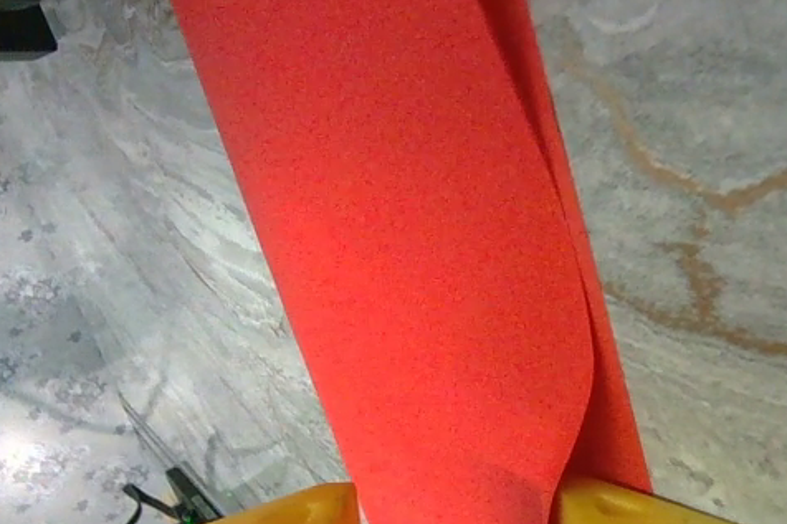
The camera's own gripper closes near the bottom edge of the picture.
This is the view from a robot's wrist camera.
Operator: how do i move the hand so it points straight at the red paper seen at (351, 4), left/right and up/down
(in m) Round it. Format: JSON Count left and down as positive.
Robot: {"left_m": 0.01, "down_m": -0.07}
